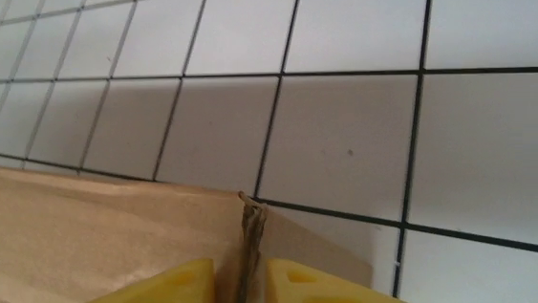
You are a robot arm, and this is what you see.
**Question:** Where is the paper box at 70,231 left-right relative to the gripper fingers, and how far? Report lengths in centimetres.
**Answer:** 6.1 left

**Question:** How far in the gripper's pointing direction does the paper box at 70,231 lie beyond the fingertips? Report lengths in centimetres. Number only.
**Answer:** 3.9

